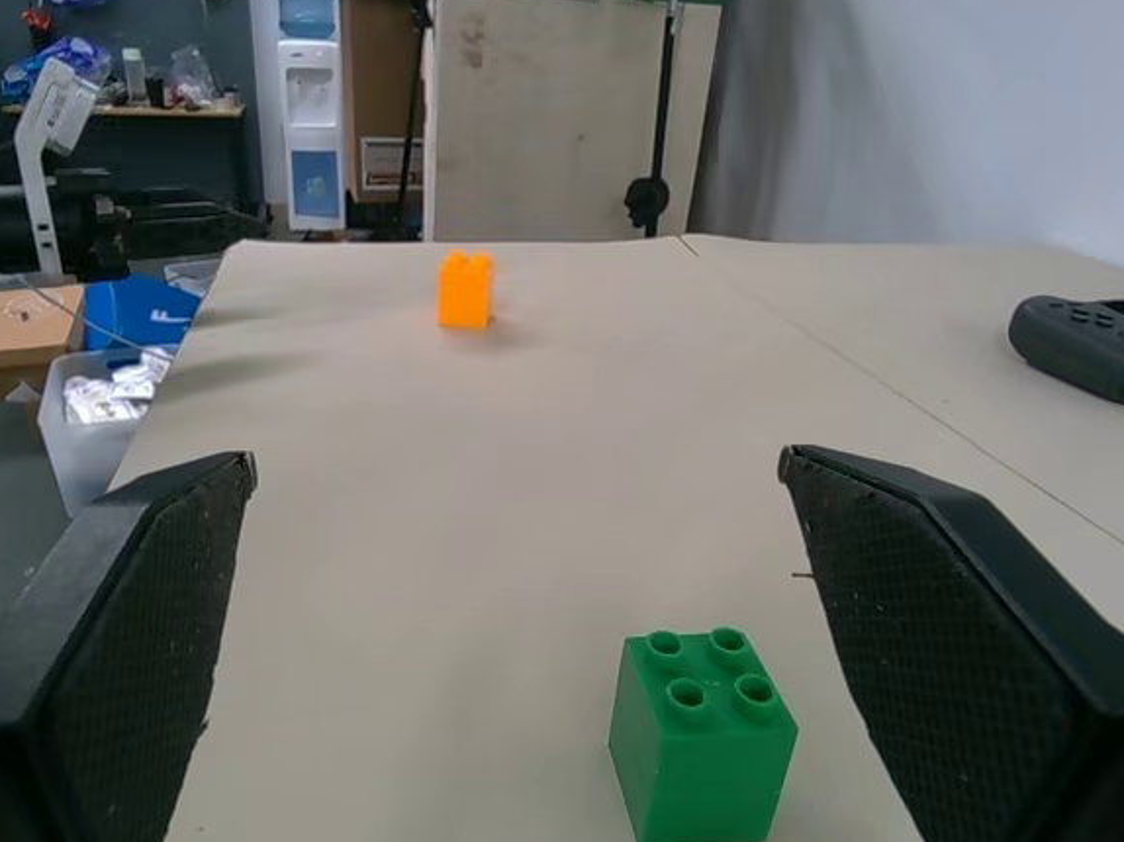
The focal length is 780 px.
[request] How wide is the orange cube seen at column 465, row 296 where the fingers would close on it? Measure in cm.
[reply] Just about 3.2 cm.
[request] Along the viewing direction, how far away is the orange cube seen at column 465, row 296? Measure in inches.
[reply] Looks like 18.9 in.
